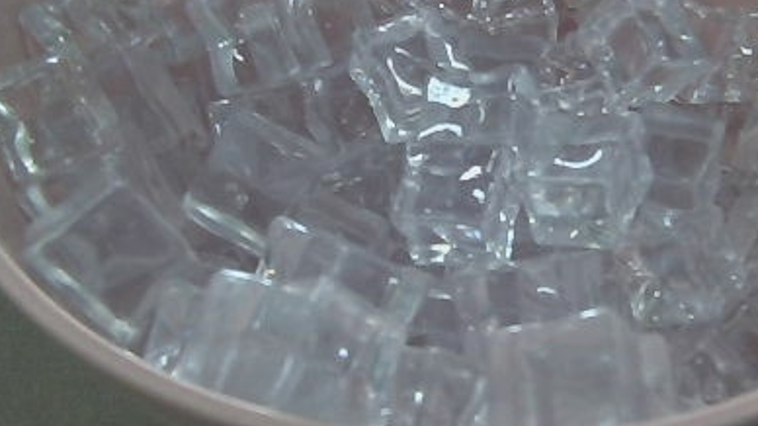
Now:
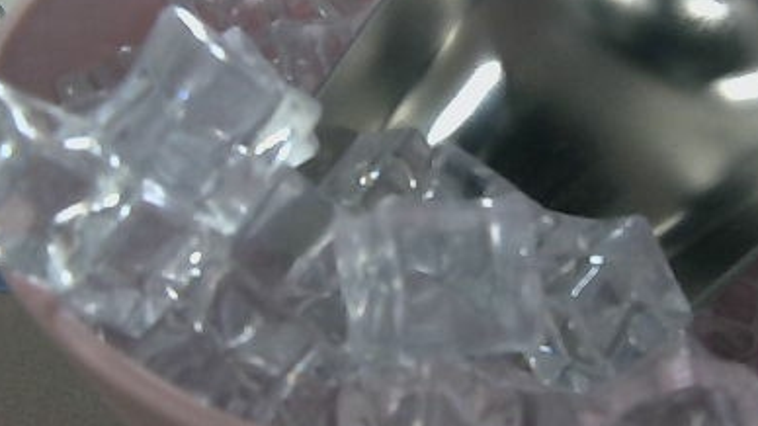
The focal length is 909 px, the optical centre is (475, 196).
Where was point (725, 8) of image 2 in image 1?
moved
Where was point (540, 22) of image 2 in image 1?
moved
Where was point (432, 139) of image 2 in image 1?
moved
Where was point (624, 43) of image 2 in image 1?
moved
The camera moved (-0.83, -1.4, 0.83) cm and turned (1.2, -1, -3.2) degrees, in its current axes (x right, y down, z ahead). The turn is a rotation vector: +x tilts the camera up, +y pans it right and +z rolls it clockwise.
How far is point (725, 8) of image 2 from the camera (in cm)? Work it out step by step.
In image 1: it moved, so can't triangulate
Estimated depth: about 19.0 cm
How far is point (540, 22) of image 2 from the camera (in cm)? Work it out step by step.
In image 1: it moved, so can't triangulate
Estimated depth: about 19.3 cm
